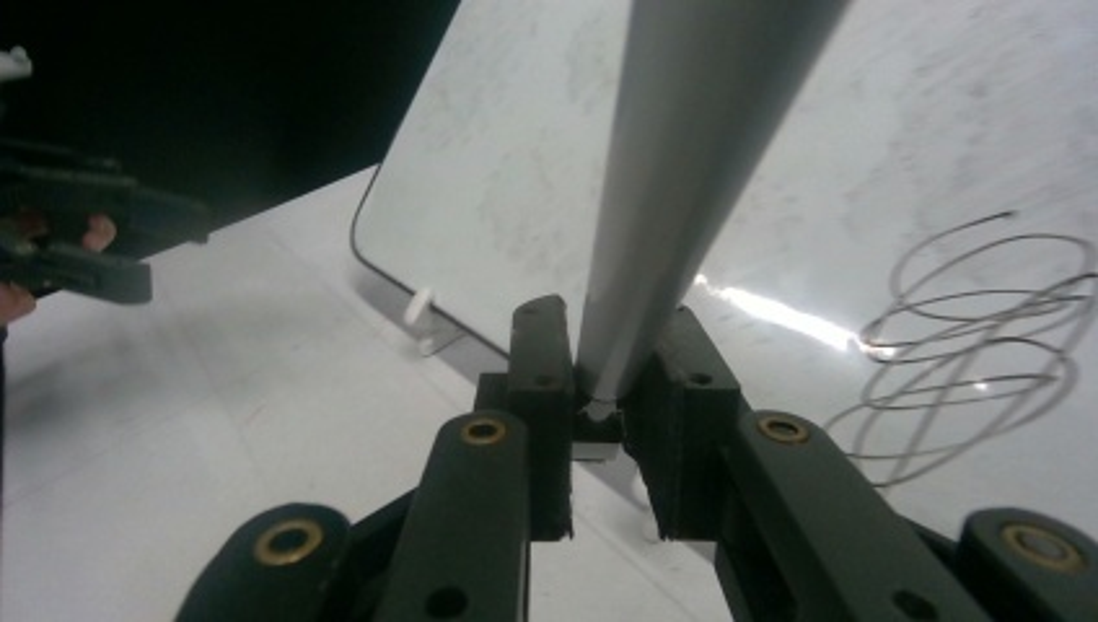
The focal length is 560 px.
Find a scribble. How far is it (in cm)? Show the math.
Pixel: (982, 369)
Endpoints: (921, 475), (1016, 236)
Span in the image = sqrt((1016 - 921)**2 + (475 - 236)**2) = 257 px
True span ~ 7.3 cm
Depth = focal length * true span / span in the image = 560 * 7.3 / 257 = 15.9 cm
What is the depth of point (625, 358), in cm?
7.8
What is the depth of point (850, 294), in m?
0.182
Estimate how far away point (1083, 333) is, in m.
0.145
